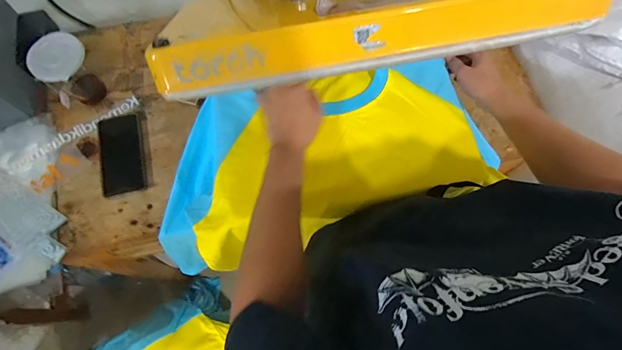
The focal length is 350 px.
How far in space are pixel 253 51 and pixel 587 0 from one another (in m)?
0.273

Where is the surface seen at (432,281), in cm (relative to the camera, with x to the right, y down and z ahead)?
(7.4, 6.5, 21.5)

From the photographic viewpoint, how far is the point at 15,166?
63.4cm

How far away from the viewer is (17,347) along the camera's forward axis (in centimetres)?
121.3

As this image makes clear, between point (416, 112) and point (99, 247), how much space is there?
22.96 inches

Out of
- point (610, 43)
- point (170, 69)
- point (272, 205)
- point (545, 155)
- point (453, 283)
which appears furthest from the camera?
point (610, 43)

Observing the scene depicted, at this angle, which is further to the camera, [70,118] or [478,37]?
[70,118]

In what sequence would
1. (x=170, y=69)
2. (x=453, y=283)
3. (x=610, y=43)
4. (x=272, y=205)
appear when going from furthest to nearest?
(x=610, y=43) → (x=272, y=205) → (x=170, y=69) → (x=453, y=283)

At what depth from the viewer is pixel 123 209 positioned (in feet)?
2.041

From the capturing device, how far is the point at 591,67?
65.7cm

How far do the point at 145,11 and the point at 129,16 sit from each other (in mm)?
39

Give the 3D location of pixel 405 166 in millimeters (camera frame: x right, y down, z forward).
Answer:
(140, -12, 518)

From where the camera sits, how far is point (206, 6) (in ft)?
2.116

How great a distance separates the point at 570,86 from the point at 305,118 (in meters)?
0.555

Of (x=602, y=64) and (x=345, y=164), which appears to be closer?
(x=345, y=164)

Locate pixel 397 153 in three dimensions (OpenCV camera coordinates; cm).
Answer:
(12.9, -3.2, 52.0)

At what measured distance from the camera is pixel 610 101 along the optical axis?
0.643m

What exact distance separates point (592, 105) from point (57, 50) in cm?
96.7

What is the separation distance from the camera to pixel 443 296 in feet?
0.657

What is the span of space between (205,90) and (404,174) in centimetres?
33.2

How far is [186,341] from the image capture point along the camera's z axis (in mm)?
803

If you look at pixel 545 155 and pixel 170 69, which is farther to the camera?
pixel 545 155

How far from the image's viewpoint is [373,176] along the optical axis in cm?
51.2
